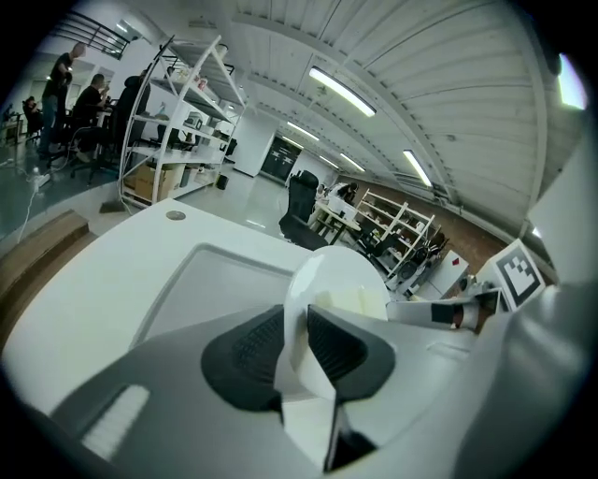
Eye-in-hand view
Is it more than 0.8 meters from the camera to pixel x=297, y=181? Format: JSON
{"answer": true}
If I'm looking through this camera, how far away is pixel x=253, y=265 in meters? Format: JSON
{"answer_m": 0.30}
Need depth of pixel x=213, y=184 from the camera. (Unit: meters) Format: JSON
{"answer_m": 2.59}
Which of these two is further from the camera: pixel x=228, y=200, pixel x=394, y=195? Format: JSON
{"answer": "pixel x=394, y=195"}
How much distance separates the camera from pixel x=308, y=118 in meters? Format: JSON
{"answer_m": 3.49}
